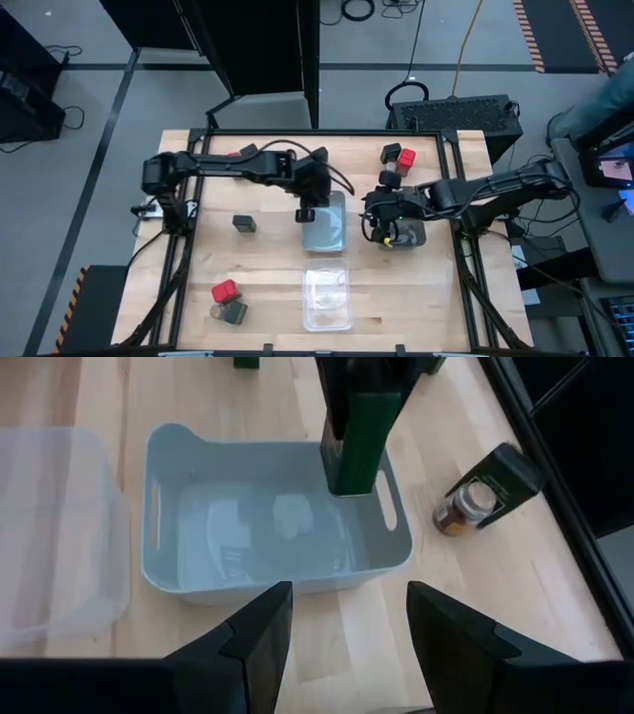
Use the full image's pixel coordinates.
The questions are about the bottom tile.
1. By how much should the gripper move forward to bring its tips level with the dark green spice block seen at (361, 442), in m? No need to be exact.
0.11 meters
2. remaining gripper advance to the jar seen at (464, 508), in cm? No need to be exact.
21 centimeters
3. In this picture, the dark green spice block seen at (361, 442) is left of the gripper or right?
Right
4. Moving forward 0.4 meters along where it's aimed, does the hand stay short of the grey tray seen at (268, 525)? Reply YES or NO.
NO
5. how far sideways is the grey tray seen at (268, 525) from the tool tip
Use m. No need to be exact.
Left 0.06 meters
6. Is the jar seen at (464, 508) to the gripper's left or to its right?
Right
